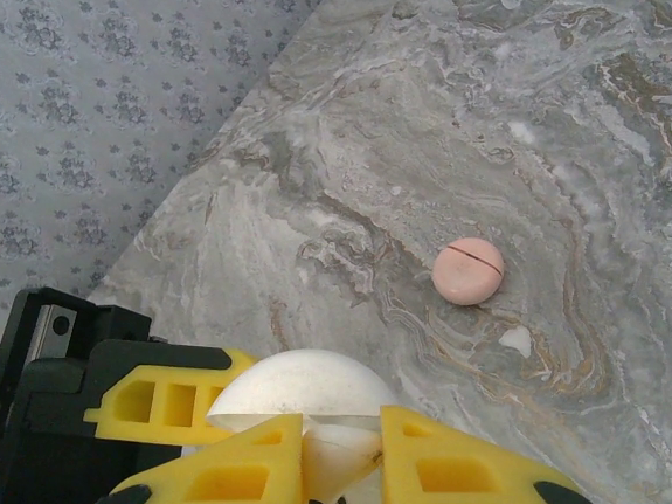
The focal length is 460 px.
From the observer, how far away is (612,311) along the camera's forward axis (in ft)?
0.889

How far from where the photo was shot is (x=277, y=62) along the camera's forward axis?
68.1cm

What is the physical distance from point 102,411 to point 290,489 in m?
0.077

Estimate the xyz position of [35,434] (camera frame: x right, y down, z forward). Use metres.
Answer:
(-0.082, 0.050, 0.123)

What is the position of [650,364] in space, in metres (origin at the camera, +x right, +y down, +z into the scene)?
(0.174, 0.062, 0.248)

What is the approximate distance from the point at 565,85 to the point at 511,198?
0.114m

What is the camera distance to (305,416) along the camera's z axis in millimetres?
94

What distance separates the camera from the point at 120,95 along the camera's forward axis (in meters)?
0.622

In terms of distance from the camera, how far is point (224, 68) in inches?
27.48

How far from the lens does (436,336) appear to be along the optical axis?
32.4cm

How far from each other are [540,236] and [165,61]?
56.3 centimetres

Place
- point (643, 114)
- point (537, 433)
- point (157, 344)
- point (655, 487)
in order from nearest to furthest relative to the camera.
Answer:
point (157, 344)
point (655, 487)
point (537, 433)
point (643, 114)

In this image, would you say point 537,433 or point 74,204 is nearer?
point 537,433

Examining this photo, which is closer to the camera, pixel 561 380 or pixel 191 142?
pixel 561 380

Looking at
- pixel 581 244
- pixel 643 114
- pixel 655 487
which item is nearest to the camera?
pixel 655 487

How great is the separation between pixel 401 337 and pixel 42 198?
529 millimetres

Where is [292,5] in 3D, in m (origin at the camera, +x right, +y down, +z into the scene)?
(-0.069, -0.393, 0.732)

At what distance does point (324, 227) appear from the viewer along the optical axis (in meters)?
0.444

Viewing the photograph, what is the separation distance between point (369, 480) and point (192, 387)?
54 millimetres

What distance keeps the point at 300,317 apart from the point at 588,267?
0.227m

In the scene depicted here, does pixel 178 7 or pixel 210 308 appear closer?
pixel 210 308

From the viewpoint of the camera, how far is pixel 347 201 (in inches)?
17.51

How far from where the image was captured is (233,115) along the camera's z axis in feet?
2.195
